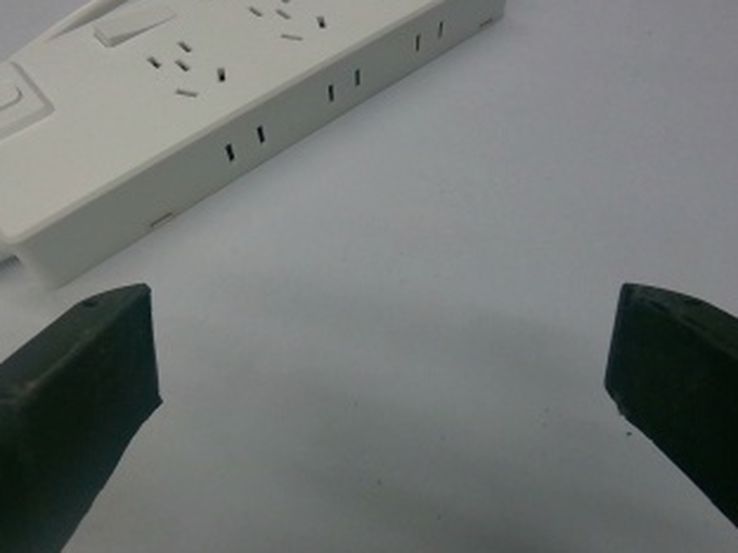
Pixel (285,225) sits 6.5 inches from the camera.
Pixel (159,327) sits 5.7 inches from the camera.
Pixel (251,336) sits 5.6 inches from the camera.
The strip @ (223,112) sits 6.3 inches from the camera.
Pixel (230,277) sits 6.0 inches from the camera.
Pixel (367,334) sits 5.6 inches from the camera.
